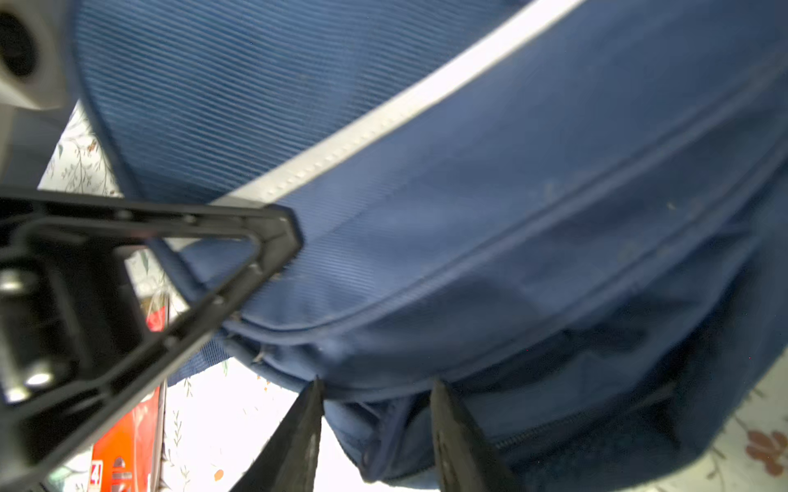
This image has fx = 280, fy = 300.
[request] How far from the tips of my gripper is the bag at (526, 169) (centimeters)?
[reply] roughly 8.2 centimetres
